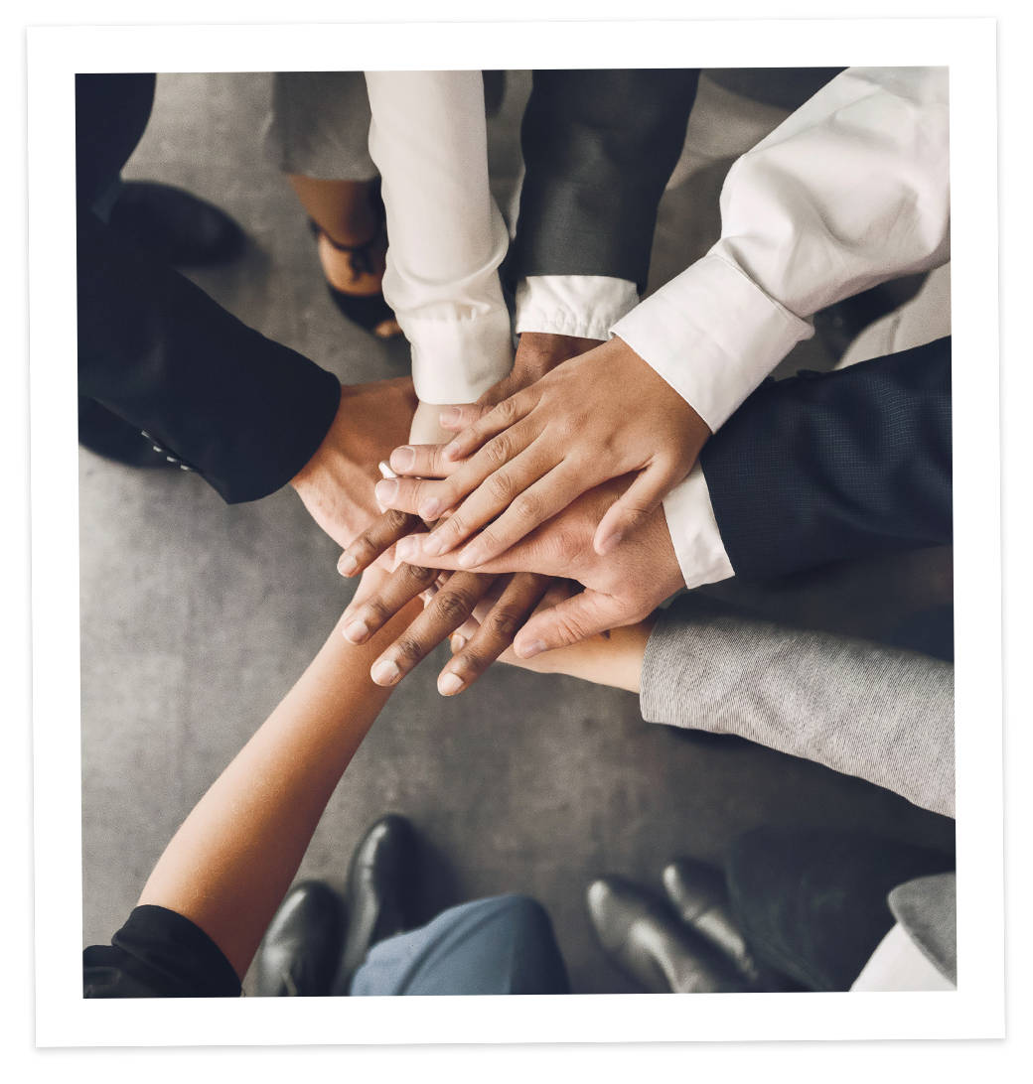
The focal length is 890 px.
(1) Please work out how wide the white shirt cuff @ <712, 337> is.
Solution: 11.0 centimeters
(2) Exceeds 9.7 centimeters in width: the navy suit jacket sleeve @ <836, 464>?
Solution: Yes
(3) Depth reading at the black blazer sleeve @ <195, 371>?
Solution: 56.8 centimeters
